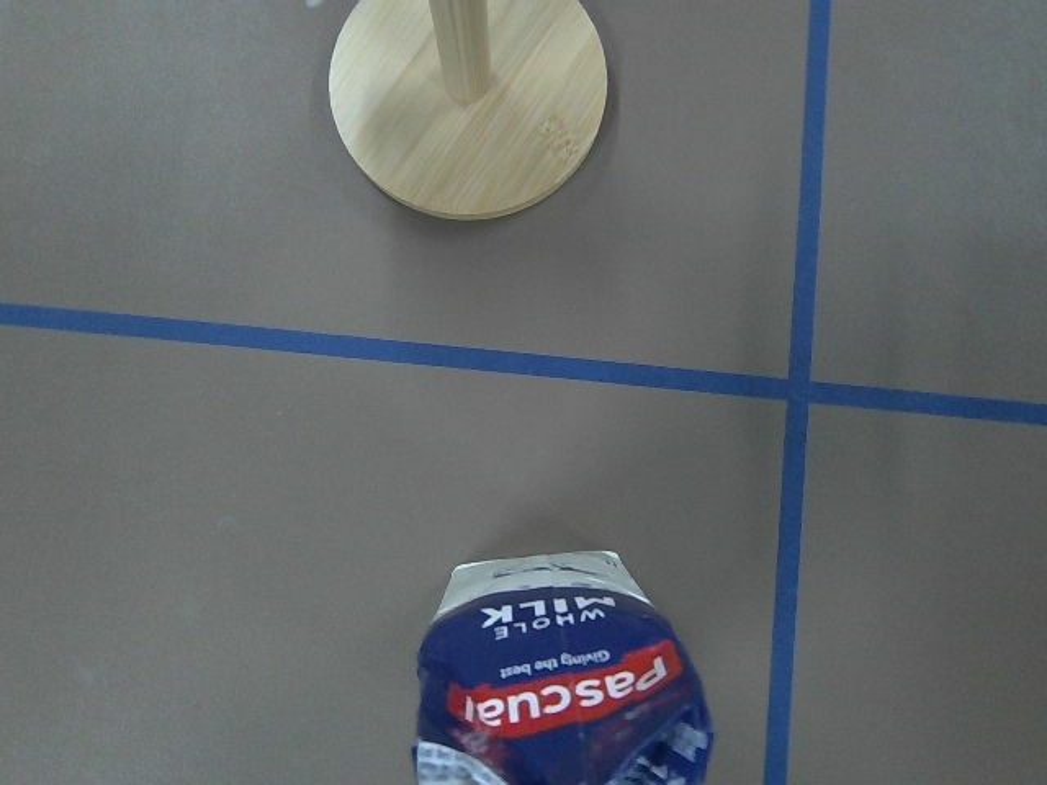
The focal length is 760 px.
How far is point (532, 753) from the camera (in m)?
0.160
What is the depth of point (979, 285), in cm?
35.1
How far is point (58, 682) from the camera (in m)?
0.330
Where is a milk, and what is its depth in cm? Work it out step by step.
Position in the image: (555, 687)
Edge pixels: (417, 668), (694, 668)
Size in the image = 694 − 417 = 277 px
True size ≈ 6.7 cm
Distance from the camera = focal length × true size ÷ size in the image = 760 × 6.7 ÷ 277 = 18.4 cm
